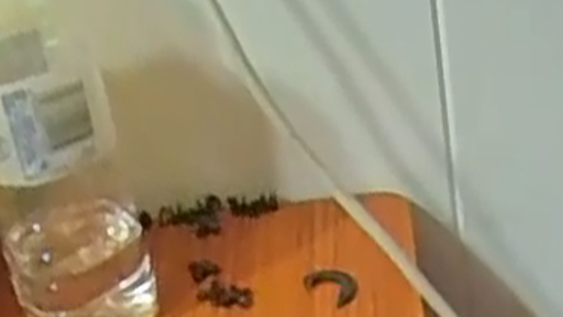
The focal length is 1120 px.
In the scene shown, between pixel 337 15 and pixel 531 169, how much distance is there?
6.62 inches

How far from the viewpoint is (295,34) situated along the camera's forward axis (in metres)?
0.64

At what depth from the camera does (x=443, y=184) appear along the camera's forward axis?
2.243 ft

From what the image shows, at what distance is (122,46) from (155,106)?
0.148ft

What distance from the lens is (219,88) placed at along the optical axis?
0.64 m

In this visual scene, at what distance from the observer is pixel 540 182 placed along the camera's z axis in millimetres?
519

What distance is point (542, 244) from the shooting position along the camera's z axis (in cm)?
58.7

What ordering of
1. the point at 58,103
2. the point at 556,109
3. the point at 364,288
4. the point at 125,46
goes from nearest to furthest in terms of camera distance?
the point at 556,109, the point at 58,103, the point at 364,288, the point at 125,46

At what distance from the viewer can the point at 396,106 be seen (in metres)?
0.66

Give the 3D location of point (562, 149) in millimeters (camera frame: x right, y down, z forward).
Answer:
(122, -4, 480)

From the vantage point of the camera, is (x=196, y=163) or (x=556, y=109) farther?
(x=196, y=163)

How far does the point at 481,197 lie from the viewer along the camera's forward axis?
0.62 m

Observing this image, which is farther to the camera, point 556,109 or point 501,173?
point 501,173

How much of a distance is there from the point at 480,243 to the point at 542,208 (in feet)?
0.43

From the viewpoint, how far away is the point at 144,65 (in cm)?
64.3

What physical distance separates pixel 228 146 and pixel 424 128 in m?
0.12

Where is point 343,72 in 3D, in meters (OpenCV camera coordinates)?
(0.036, -0.050, 0.649)

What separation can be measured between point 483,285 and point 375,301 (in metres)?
0.16

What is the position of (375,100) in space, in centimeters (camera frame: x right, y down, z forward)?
(5.5, -3.4, 65.9)

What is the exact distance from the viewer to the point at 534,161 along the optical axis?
502mm

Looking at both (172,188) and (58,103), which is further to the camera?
(172,188)

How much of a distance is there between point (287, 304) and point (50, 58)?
0.17 metres

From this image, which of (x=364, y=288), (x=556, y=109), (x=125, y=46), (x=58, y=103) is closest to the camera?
(x=556, y=109)
